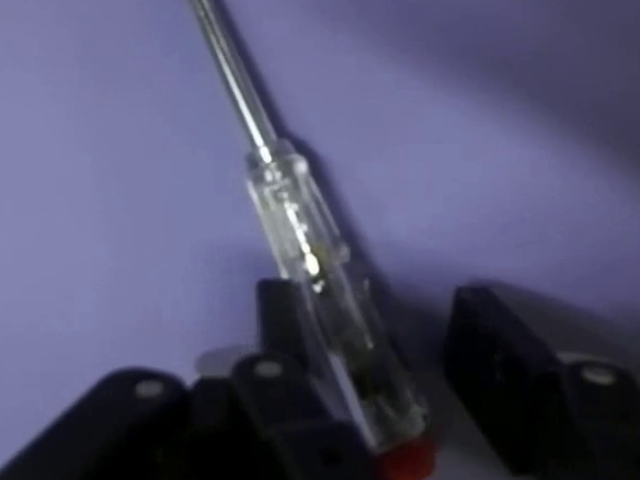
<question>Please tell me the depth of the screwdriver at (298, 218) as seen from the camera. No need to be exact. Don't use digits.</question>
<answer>seventeen centimetres</answer>
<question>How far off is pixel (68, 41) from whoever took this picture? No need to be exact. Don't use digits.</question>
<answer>eighteen centimetres</answer>
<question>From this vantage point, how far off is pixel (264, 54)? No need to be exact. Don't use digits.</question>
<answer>eighteen centimetres</answer>
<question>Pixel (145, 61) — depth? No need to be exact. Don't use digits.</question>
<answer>eighteen centimetres</answer>
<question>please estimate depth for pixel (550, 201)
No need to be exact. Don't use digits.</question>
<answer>eighteen centimetres</answer>
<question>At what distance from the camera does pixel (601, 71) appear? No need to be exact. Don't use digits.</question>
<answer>seventeen centimetres</answer>
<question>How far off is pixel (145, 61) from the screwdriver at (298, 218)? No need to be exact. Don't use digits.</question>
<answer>five centimetres</answer>
